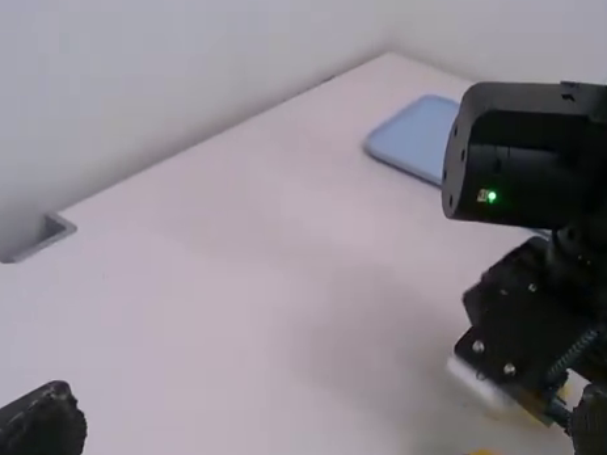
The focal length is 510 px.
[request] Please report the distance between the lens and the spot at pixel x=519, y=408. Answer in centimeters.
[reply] 26.8 centimeters.
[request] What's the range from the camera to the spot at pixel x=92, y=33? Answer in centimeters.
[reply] 44.2 centimeters.
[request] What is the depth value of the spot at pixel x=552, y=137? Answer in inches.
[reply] 9.0 inches.
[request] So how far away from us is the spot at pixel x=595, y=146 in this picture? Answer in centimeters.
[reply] 22.7 centimeters.
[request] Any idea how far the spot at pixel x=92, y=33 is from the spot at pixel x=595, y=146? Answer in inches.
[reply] 15.8 inches.
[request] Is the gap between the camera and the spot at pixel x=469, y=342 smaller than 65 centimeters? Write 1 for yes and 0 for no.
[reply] 1
